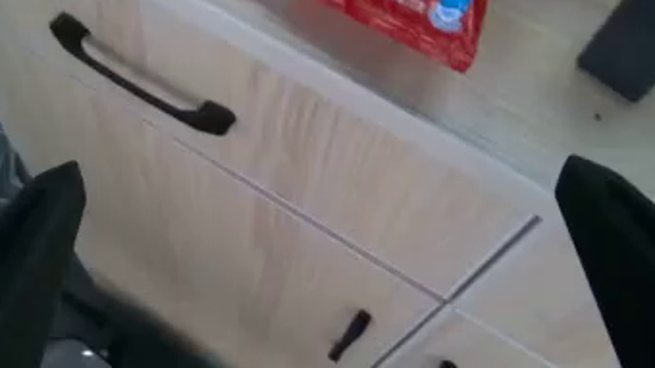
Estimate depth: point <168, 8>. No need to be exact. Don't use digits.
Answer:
three hundred eleven millimetres
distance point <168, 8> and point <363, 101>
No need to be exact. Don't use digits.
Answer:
one hundred ten millimetres
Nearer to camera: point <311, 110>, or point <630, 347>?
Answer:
point <630, 347>
